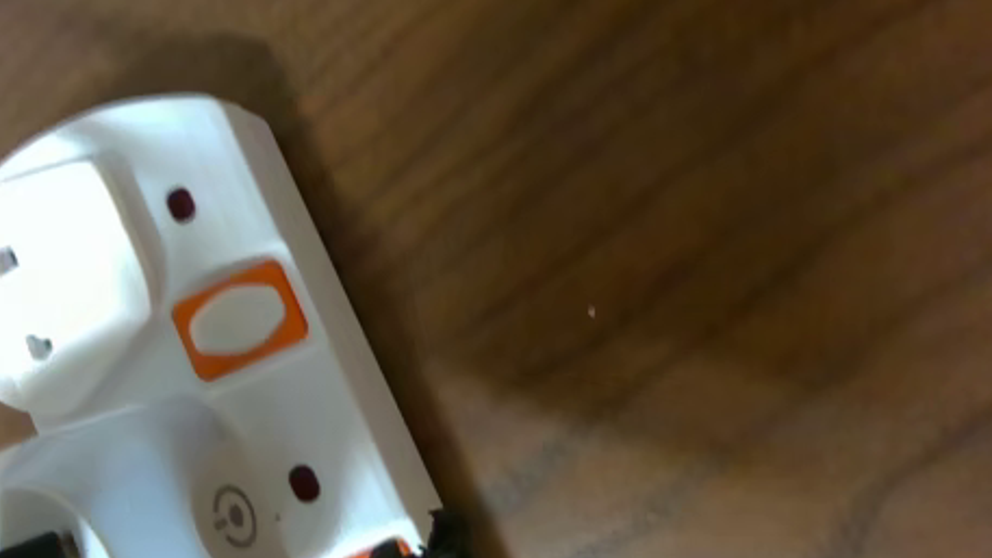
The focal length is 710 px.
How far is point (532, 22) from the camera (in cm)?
12.6
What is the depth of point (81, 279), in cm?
12.8
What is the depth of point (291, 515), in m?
0.12
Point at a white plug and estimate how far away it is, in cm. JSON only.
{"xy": [44, 281], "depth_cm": 13.2}
